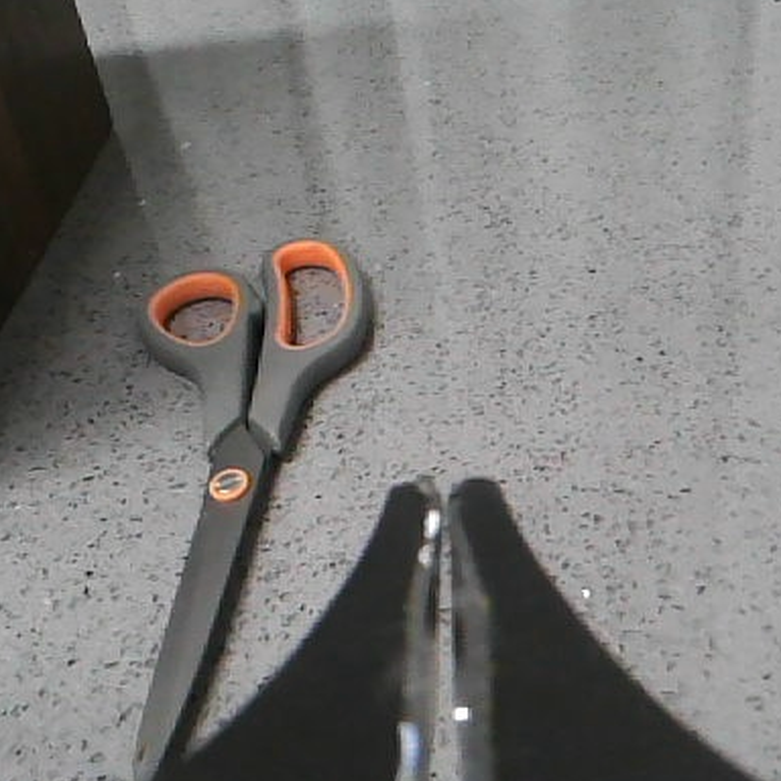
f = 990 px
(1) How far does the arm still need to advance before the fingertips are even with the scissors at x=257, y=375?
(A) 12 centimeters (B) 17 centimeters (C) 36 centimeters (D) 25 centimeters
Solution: B
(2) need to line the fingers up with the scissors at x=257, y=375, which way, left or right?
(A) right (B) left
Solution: B
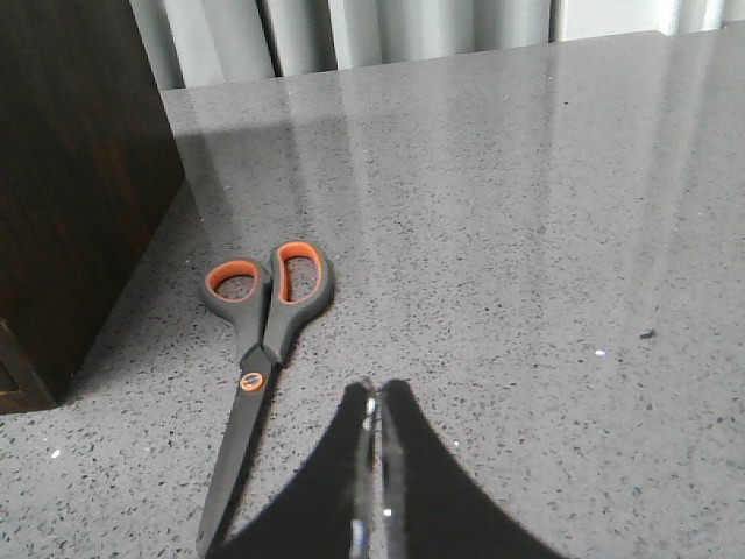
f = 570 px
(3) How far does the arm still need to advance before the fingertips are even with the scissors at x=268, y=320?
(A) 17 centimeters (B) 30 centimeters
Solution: A
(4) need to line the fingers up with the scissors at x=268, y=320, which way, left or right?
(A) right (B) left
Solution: B
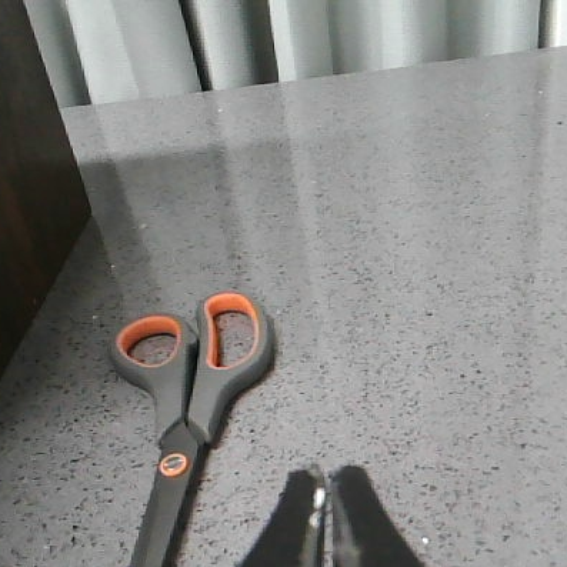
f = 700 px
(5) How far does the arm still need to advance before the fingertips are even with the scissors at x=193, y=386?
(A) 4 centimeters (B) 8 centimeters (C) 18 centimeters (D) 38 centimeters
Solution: C
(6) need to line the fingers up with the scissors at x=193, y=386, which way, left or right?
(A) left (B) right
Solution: A
